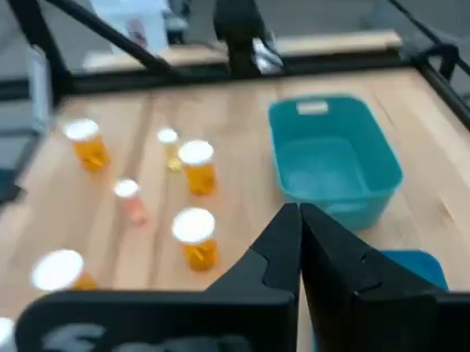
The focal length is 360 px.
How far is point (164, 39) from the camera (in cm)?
231.2
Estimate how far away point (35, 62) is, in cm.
63.3
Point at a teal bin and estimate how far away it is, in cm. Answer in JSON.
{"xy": [338, 166], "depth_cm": 53.0}
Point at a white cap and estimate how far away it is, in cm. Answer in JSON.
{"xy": [193, 221], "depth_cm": 38.4}
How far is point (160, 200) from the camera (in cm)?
49.7
